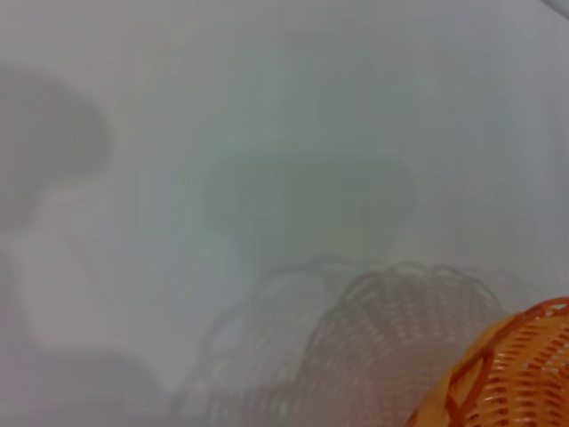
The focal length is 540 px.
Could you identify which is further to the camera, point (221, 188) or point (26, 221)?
point (221, 188)

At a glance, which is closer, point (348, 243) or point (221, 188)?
point (221, 188)

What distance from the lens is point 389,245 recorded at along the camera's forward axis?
0.265 meters

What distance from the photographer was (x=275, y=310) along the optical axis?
218mm

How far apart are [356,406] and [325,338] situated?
0.106 ft

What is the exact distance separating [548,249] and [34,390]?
318 mm

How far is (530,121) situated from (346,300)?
22.0cm

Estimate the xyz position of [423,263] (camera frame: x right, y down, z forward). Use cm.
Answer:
(7.4, 2.5, 27.8)

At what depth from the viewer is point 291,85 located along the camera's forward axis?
246 mm

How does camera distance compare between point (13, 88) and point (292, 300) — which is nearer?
point (13, 88)

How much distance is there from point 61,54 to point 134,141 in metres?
0.037

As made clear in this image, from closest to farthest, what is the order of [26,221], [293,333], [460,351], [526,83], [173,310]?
[26,221] < [173,310] < [293,333] < [460,351] < [526,83]

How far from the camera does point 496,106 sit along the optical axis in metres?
0.351

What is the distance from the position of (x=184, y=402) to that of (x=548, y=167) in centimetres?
30.7

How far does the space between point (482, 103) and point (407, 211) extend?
4.39 inches

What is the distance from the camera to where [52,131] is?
0.178m

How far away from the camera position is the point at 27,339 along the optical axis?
16.2 cm

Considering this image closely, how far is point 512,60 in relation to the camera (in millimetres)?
375

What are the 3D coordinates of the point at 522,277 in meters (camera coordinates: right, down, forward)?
(0.148, 0.037, 0.331)

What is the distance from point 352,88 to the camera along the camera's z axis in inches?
10.65

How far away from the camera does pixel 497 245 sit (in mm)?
321

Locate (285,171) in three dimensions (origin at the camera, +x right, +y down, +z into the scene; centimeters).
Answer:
(0.3, -1.9, 23.5)

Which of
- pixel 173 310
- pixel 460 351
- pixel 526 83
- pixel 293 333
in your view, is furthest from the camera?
pixel 526 83
